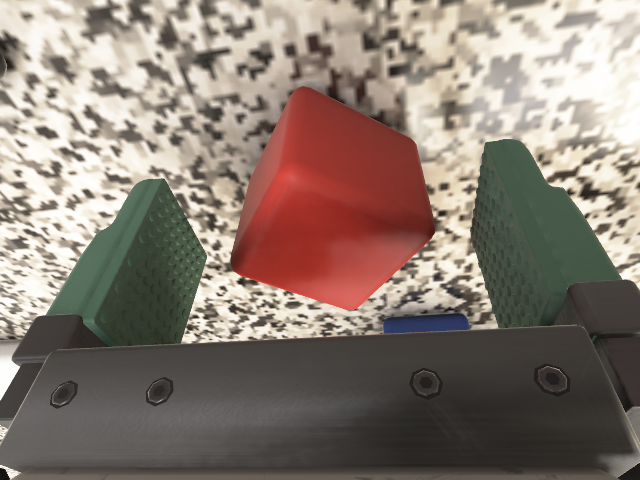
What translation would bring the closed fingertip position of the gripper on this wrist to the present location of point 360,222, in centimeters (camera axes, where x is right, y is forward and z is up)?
(1.0, -2.1, -0.6)

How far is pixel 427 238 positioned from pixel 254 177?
6.6 centimetres

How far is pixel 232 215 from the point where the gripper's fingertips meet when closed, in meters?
0.06

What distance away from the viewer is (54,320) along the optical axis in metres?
0.09

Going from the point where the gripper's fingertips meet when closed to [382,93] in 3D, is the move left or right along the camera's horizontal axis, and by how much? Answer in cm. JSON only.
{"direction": "right", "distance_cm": 2.0}

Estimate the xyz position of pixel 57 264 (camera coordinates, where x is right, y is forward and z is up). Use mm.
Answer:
(-138, 209, -13)

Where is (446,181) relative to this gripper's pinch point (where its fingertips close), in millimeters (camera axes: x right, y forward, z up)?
(49, 30, 13)

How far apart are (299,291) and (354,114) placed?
0.203 ft

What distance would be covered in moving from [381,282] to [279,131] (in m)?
0.06

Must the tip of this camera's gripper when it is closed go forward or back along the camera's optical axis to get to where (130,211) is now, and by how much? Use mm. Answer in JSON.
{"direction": "back", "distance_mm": 18}

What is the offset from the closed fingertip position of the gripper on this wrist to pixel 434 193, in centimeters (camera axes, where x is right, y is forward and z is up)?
(4.6, 3.5, 0.9)

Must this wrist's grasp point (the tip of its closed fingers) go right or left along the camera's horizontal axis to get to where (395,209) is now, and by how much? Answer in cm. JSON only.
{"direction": "right", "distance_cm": 1.9}

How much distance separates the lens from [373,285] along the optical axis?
131mm

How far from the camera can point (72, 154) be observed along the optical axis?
15.8 cm

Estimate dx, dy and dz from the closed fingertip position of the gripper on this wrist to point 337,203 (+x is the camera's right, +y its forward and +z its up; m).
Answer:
(0.003, -0.025, -0.001)

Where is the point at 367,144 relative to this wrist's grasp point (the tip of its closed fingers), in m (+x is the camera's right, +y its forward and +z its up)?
(0.013, -0.007, 0.019)

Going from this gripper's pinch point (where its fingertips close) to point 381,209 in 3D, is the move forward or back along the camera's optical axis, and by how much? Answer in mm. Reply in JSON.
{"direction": "back", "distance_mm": 22}

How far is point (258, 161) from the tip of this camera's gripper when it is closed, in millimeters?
42

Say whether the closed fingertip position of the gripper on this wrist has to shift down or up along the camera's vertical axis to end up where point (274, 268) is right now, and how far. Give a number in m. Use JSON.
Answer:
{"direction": "down", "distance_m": 0.020}

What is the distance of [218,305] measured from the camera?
23.2 centimetres
